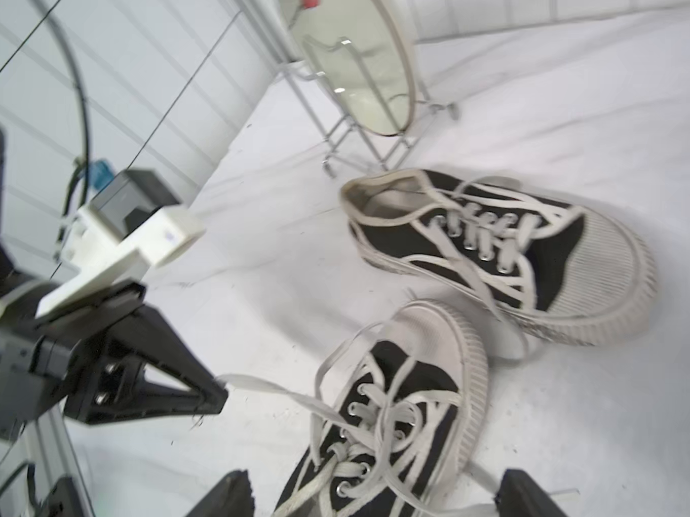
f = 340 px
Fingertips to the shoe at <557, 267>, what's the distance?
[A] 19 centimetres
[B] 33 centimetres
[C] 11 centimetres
A
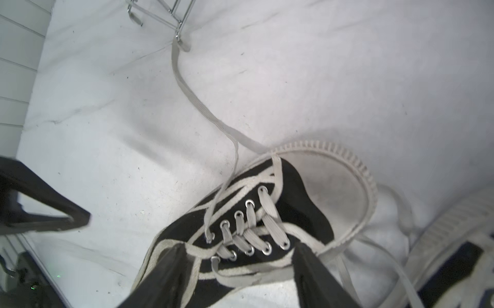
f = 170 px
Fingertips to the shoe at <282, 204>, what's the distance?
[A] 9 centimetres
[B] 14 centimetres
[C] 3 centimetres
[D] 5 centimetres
D
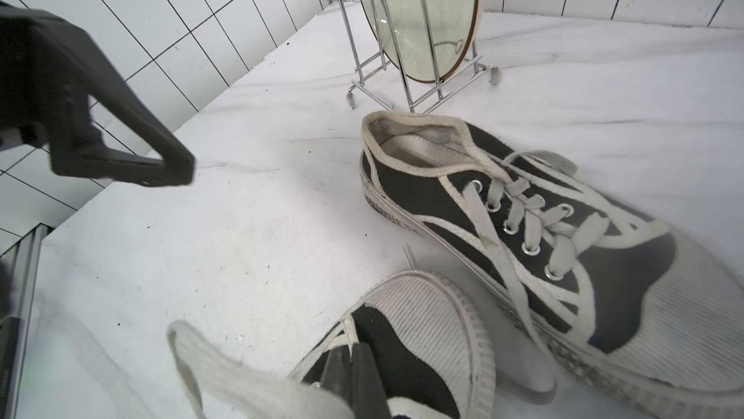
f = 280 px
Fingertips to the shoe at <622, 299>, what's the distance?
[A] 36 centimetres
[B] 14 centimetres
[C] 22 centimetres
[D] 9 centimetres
B
